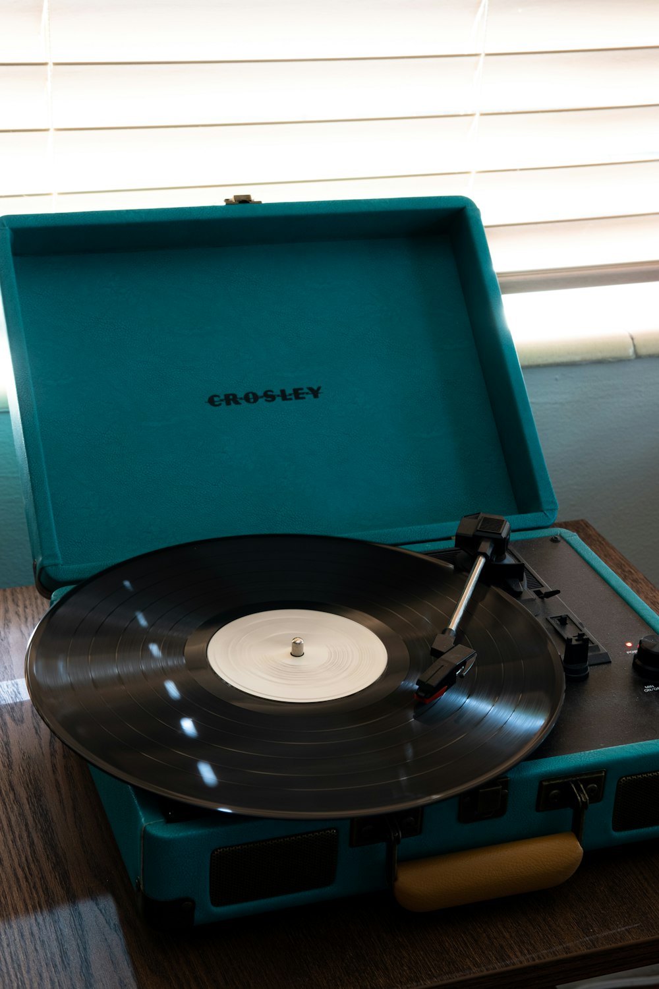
Taking the white record label and the vinyl record near (243, 682) at their real sizes, the bigger is the vinyl record.
Of the two objects, the speaker grille near (273, 868) and the tan leather handle, the larger is the tan leather handle.
Width-wise, the metal latch near (386, 834) comes in at 0.04 meters.
